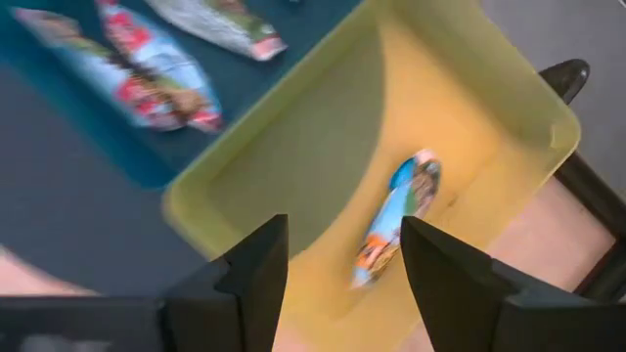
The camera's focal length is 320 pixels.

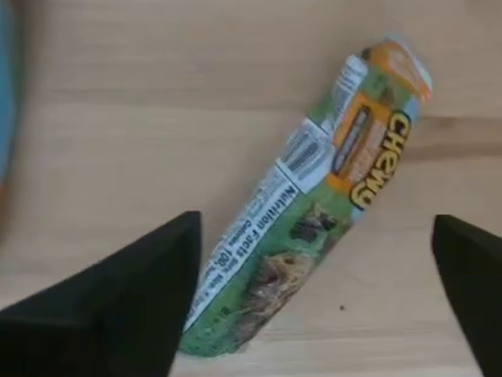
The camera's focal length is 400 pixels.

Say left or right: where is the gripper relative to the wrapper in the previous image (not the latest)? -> Left
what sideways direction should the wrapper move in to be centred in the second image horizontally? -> Left
